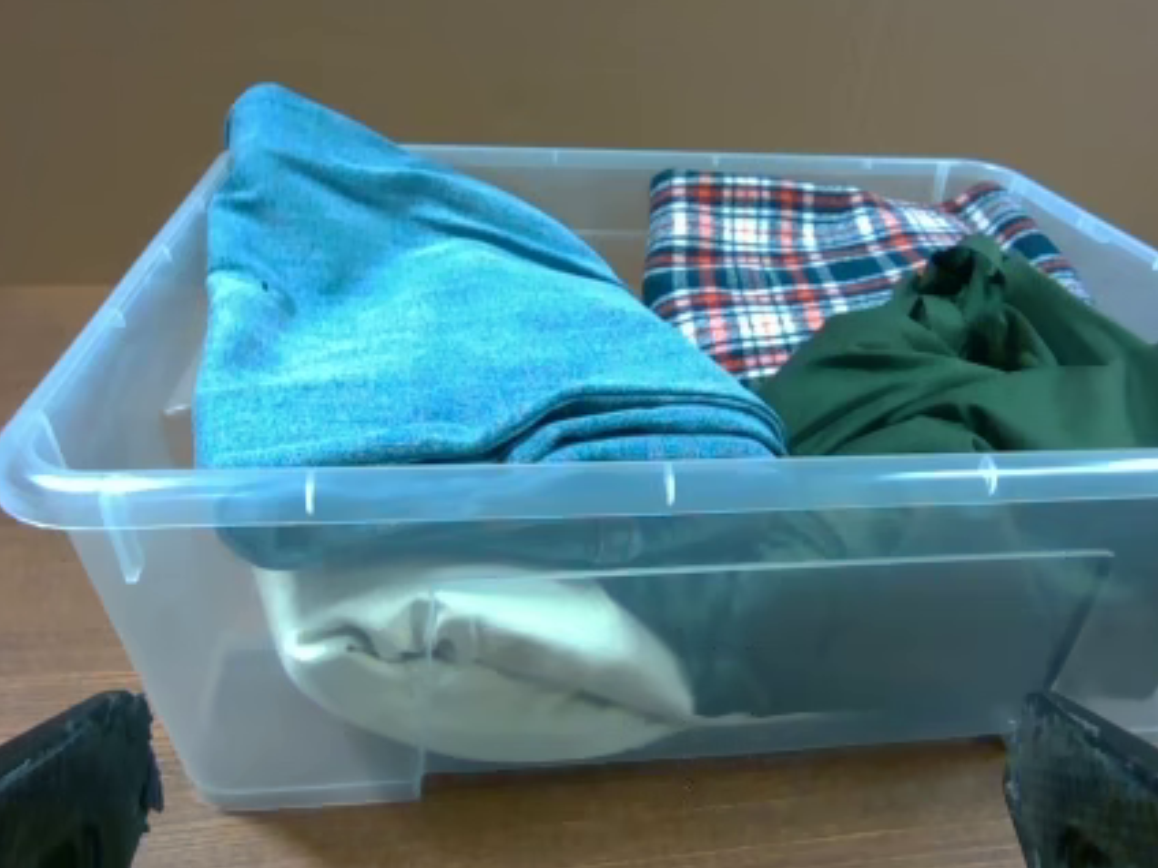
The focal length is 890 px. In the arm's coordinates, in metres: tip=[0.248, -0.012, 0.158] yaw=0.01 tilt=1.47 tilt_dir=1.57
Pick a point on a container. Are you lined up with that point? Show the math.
Container: pixel (665, 487)
Where the gripper would land, going straight down: below the picture
Offset right in the picture ~ 0.020 m
Offset up in the picture ~ 0.099 m
Picture right, in the arm's axes = (cos(yaw), sin(yaw)) = (cos(0.01), sin(0.01)) = (1.000, 0.010)
Picture up, in the arm's axes = (-sin(yaw), cos(yaw)) = (-0.010, 1.000)
Move = offset right * picture right + offset up * picture up = 0.020 * (1.000, 0.010) + 0.099 * (-0.010, 1.000) = (0.019, 0.099) m
New position = tip + move = (0.248, -0.012) + (0.019, 0.099) = (0.267, 0.087) m
Distance to move = sqrt(0.019**2 + 0.099**2) = 0.101 m
Lined up (within 0.02 m)? 0.101 >= 0.02, so no
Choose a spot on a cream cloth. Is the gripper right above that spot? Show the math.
Cream cloth: pixel (490, 653)
Where the gripper would land, going straight down: below the picture
Offset right in the picture ~ -0.019 m
Offset up in the picture ~ 0.101 m
Picture right, in the arm's axes = (cos(yaw), sin(yaw)) = (cos(0.01), sin(0.01)) = (1.000, 0.010)
Picture up, in the arm's axes = (-sin(yaw), cos(yaw)) = (-0.010, 1.000)
Move = offset right * picture right + offset up * picture up = -0.019 * (1.000, 0.010) + 0.101 * (-0.010, 1.000) = (-0.020, 0.101) m
New position = tip + move = (0.248, -0.012) + (-0.020, 0.101) = (0.228, 0.089) m
Distance to move = sqrt((-0.020)**2 + 0.101**2) = 0.103 m
Lined up (within 0.02 m)? 0.103 >= 0.02, so no
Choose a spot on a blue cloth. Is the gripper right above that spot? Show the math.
Blue cloth: pixel (424, 326)
Where the gripper would land, going straight down: below the picture
Offset right in the picture ~ -0.051 m
Offset up in the picture ~ 0.209 m
Picture right, in the arm's axes = (cos(yaw), sin(yaw)) = (cos(0.01), sin(0.01)) = (1.000, 0.010)
Picture up, in the arm's axes = (-sin(yaw), cos(yaw)) = (-0.010, 1.000)
Move = offset right * picture right + offset up * picture up = -0.051 * (1.000, 0.010) + 0.209 * (-0.010, 1.000) = (-0.053, 0.208) m
New position = tip + move = (0.248, -0.012) + (-0.053, 0.208) = (0.195, 0.196) m
Distance to move = sqrt((-0.053)**2 + 0.208**2) = 0.215 m
Lined up (within 0.02 m)? 0.215 >= 0.02, so no
